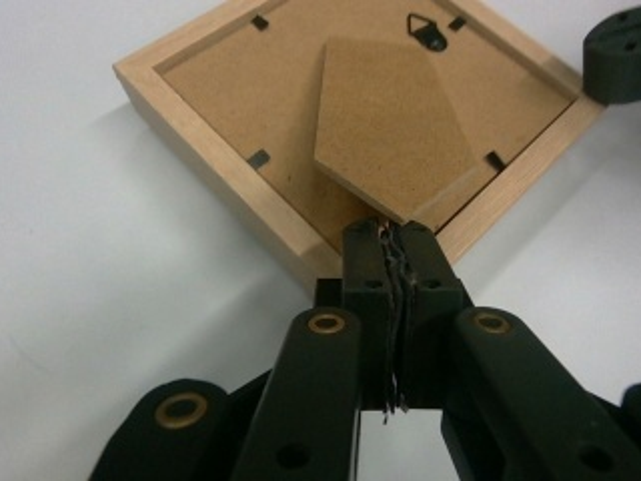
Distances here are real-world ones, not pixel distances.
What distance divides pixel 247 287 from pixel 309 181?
42mm

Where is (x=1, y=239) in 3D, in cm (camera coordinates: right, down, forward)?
(-10.8, 0.0, 15.2)

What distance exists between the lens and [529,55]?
15.1 centimetres

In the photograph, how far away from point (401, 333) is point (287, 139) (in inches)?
3.20

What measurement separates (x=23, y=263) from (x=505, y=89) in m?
0.175

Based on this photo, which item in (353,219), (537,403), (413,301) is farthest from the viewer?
(353,219)

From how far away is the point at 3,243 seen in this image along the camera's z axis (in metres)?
0.151

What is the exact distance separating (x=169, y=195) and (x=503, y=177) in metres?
0.115

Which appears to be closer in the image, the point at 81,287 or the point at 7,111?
the point at 81,287

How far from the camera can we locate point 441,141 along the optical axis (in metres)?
0.101

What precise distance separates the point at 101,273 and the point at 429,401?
11.7 centimetres

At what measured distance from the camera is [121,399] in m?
0.133

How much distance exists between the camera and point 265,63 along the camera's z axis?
0.151 metres

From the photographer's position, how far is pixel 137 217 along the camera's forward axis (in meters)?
0.156

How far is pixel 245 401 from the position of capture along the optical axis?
2.56 inches

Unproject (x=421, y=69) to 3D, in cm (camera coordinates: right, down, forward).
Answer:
(3.2, -5.4, 13.7)

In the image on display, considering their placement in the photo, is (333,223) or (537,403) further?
(333,223)

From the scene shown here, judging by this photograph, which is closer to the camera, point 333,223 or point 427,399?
point 427,399

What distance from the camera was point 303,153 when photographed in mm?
136

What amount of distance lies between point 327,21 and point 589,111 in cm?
9.8

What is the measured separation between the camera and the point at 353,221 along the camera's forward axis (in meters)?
0.119

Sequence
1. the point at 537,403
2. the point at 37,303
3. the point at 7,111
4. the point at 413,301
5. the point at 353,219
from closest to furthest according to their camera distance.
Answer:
1. the point at 537,403
2. the point at 413,301
3. the point at 353,219
4. the point at 37,303
5. the point at 7,111

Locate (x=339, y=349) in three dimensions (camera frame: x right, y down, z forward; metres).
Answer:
(0.003, 0.016, 0.064)
